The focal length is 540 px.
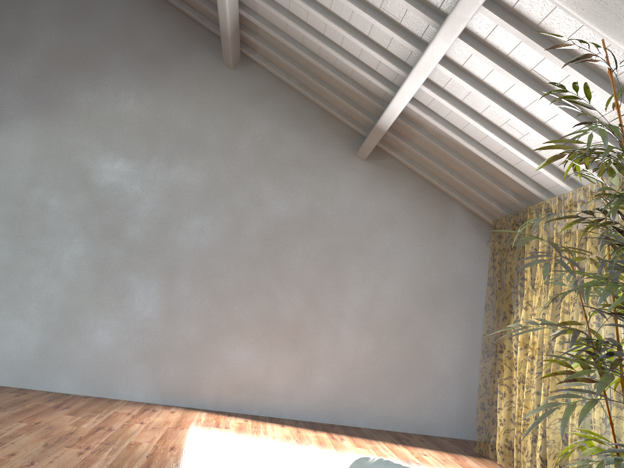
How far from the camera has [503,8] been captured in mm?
3613

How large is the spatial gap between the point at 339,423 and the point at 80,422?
286cm

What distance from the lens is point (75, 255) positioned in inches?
245

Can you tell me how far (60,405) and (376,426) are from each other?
11.3ft

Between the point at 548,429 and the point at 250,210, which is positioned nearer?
the point at 250,210

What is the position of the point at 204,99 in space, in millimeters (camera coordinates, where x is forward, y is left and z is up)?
(6661, 1326, 1664)

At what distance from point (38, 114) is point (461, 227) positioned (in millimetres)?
5307

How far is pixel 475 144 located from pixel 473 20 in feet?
5.35

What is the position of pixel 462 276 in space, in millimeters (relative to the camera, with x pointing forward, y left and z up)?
(6708, -1872, -526)

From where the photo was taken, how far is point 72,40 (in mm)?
6580

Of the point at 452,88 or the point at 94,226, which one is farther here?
the point at 94,226

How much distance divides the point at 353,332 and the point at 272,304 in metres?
1.02

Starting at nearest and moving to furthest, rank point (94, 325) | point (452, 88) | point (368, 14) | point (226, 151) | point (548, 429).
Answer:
point (368, 14) < point (452, 88) < point (94, 325) < point (226, 151) < point (548, 429)

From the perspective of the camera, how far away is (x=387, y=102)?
568cm

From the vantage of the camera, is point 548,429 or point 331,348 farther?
point 548,429

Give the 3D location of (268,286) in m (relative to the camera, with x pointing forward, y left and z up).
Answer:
(6.42, 0.52, -0.62)

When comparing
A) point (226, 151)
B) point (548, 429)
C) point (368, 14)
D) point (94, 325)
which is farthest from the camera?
point (548, 429)

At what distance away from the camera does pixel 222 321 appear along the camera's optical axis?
248 inches

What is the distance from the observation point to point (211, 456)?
14.0ft

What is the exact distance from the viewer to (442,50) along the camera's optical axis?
393 cm

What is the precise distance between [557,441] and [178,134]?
1821cm

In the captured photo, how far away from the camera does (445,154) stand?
5762 millimetres

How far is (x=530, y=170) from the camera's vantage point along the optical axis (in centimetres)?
518
